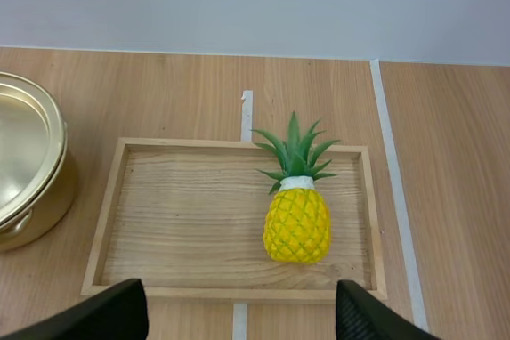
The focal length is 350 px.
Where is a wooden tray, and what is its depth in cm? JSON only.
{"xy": [185, 206], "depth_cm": 34.5}
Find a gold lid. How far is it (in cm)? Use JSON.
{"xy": [29, 128], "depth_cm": 30.2}
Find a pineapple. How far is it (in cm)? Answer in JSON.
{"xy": [298, 220], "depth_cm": 28.2}
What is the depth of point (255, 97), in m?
0.418
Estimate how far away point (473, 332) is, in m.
0.314
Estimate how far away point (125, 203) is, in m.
0.342
